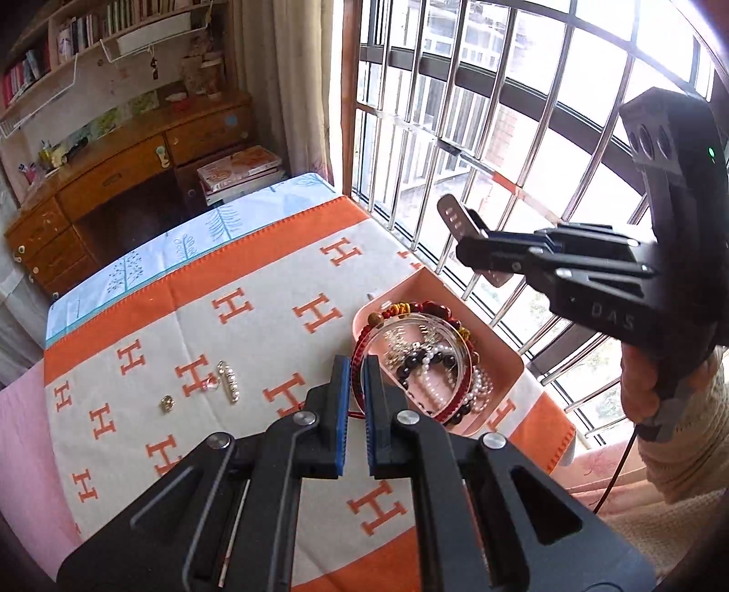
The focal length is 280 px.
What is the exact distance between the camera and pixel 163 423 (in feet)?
0.788

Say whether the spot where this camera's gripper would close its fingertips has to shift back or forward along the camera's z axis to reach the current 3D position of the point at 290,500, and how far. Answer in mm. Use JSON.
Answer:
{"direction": "back", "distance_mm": 79}

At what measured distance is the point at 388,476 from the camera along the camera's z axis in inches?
2.68

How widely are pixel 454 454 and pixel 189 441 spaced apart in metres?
0.299

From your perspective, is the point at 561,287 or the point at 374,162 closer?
the point at 561,287

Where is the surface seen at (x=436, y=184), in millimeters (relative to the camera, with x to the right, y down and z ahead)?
(219, -281, 720)

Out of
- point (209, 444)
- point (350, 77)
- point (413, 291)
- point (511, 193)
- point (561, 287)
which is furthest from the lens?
point (350, 77)

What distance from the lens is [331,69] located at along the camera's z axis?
1.608 feet

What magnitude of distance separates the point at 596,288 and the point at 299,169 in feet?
2.634

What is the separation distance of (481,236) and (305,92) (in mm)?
631

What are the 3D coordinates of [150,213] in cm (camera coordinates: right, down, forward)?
(-86.0, -30.2, 90.2)

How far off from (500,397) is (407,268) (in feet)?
0.721

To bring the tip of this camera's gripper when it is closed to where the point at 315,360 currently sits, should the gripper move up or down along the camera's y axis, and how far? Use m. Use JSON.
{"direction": "down", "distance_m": 0.051}

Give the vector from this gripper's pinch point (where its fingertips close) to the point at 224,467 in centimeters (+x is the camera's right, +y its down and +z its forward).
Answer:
(-3.4, 1.2, -7.5)

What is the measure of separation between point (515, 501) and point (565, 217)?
563 mm

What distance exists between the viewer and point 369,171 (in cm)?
95.4

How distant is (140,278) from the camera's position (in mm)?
366

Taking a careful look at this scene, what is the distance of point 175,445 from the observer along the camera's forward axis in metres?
0.227

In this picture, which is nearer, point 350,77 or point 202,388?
point 202,388

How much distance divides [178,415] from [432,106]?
801 mm

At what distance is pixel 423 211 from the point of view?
784mm

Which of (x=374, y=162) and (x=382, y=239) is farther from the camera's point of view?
(x=374, y=162)

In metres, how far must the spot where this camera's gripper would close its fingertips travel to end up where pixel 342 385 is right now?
0.033

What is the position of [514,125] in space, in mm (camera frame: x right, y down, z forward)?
(320, -327, 436)

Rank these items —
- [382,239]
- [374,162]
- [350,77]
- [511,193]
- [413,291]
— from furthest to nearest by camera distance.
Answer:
[374,162] → [350,77] → [511,193] → [382,239] → [413,291]

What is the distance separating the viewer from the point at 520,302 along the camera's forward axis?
2.150 feet

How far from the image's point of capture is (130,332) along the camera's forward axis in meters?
0.305
